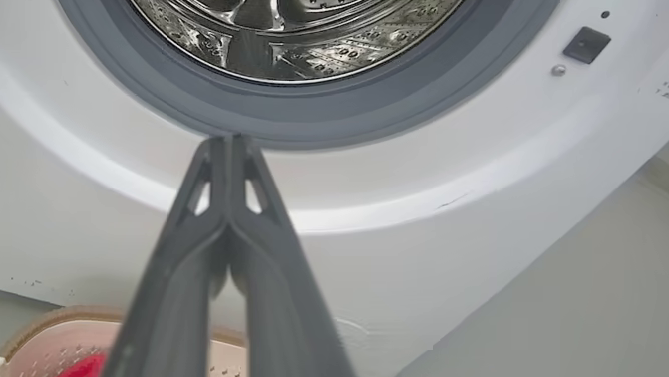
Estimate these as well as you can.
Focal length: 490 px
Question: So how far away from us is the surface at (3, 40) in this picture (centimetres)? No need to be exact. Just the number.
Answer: 31

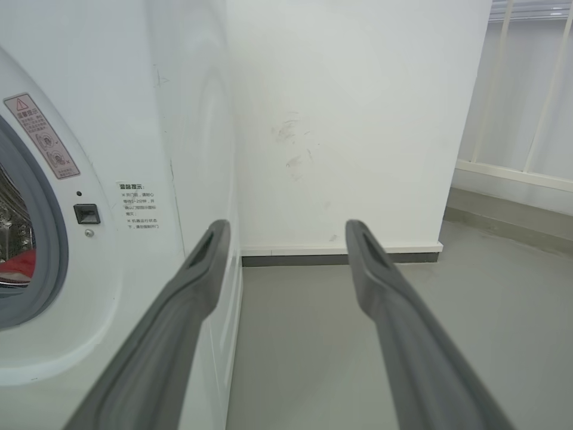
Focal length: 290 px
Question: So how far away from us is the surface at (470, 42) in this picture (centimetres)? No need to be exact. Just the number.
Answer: 79

